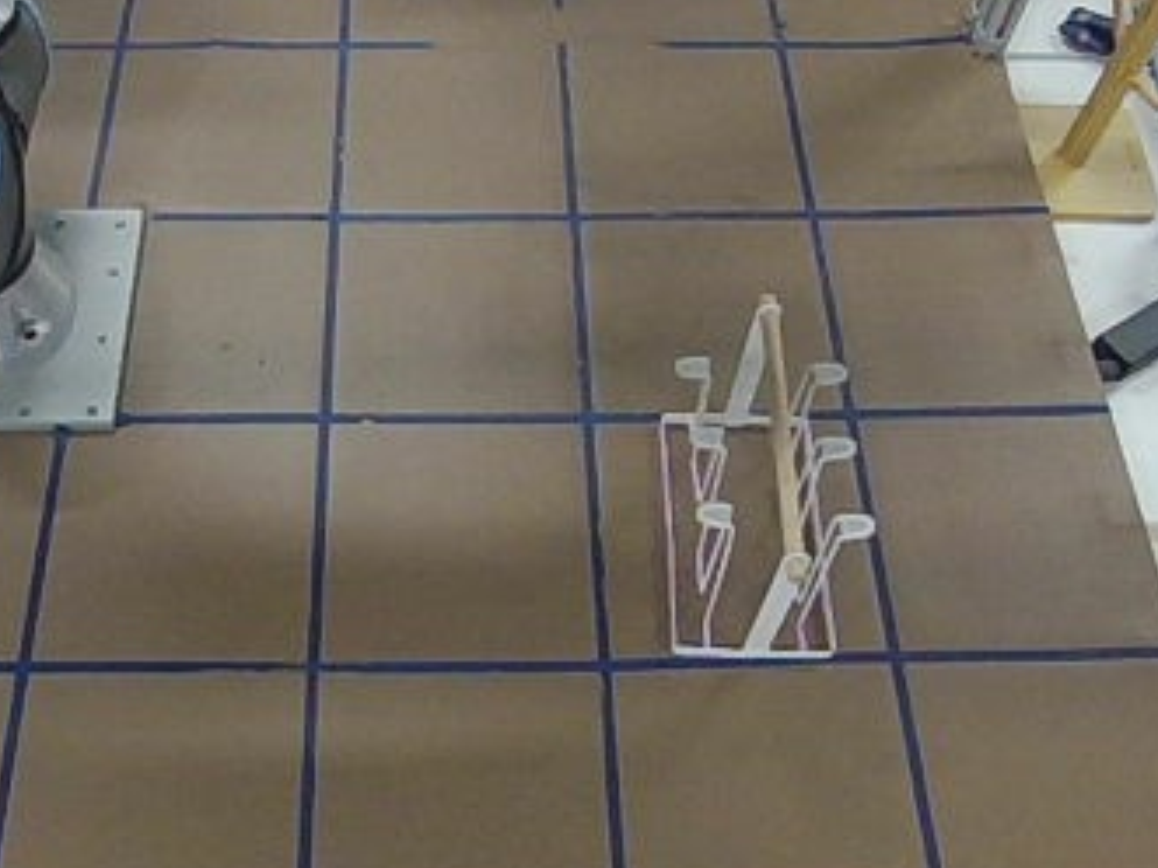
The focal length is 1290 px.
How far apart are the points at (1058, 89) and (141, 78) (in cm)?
103.6
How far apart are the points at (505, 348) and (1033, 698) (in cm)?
54.6
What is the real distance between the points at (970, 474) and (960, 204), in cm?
31.8
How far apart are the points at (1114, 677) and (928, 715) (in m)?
0.161
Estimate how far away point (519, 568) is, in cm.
110.6
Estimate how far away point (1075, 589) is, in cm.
108.8
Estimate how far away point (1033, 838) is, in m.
0.986
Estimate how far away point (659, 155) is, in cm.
134.0
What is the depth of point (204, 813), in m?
1.003
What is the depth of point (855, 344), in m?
1.220
